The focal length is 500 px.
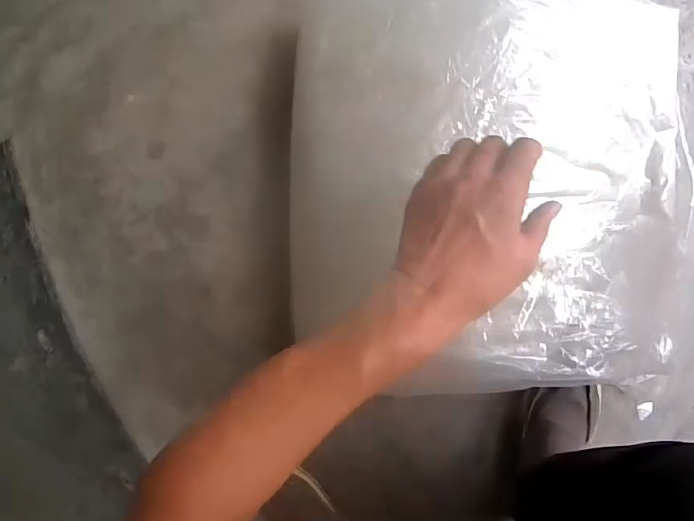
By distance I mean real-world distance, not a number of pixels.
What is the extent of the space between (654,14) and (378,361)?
1.519 ft

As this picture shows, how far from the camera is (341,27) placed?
0.46 meters

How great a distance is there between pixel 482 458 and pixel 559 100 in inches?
18.02

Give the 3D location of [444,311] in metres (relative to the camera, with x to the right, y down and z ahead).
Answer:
(0.060, 0.032, 0.304)

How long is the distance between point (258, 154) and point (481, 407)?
40.7cm

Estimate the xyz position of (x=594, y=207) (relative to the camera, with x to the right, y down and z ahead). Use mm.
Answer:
(242, -54, 444)

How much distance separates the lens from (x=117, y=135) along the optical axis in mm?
620

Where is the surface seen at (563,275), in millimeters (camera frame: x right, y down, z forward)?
(203, 15, 434)

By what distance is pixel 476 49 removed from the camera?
0.42 metres

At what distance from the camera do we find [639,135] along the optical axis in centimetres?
44.3

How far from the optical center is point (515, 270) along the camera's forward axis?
31.5 cm

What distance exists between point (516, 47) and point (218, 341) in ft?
1.60

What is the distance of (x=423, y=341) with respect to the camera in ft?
0.99

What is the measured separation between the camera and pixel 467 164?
32.6cm

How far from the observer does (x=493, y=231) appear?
0.982 ft

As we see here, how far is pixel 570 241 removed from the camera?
43.5 centimetres
